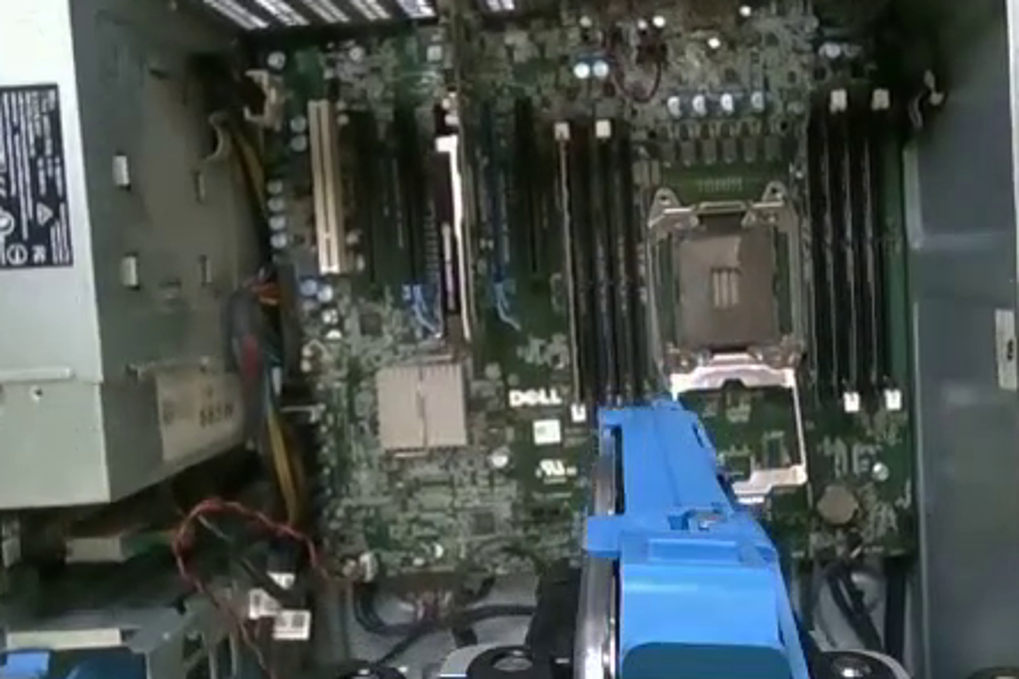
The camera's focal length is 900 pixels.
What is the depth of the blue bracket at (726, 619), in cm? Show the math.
Physical size: about 1.9 cm
Edge pixels: (618, 631), (793, 612)
Apparent size = sqrt((793 - 618)^2 + (631 - 612)^2) = 176 px
Depth = focal length * physical size / apparent size = 900 * 1.9 / 176 = 9.7 cm
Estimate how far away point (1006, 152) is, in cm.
32.2
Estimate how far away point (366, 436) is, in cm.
46.7
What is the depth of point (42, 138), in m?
0.315
